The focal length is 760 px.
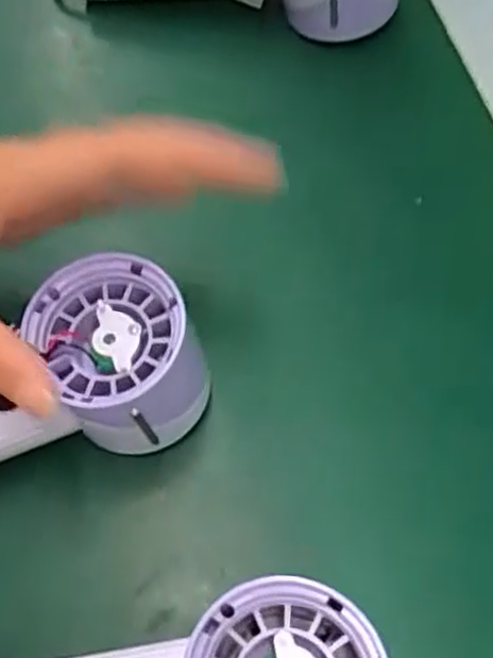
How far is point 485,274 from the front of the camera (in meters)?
0.368

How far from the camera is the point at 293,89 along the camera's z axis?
44.2cm

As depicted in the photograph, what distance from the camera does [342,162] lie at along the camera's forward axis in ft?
1.385

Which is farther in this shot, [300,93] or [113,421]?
[300,93]

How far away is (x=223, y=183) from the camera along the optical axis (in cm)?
28.0

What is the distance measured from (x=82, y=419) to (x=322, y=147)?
22.3cm

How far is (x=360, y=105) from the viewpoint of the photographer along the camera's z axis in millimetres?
425

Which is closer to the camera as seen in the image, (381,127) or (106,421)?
(106,421)

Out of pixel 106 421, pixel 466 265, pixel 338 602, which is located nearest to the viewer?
pixel 338 602

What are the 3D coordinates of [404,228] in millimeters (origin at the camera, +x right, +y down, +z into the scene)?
(79, -50, 394)

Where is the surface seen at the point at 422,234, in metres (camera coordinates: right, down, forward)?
(0.087, -0.046, 0.389)

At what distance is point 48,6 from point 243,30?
116 mm

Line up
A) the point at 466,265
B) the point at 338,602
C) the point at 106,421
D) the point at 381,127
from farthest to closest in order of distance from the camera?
the point at 381,127, the point at 466,265, the point at 106,421, the point at 338,602

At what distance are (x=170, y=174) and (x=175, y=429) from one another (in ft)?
0.327

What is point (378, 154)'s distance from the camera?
413mm

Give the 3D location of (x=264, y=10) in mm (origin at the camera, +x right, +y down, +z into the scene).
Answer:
(9, -176, 439)

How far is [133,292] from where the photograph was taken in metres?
0.295

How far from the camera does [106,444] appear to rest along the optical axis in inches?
12.28

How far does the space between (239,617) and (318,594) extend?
0.027 metres

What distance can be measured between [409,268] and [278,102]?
0.129 metres

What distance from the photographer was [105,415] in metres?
0.273

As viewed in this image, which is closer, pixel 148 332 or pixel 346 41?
pixel 148 332

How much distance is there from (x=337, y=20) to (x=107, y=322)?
0.224 meters
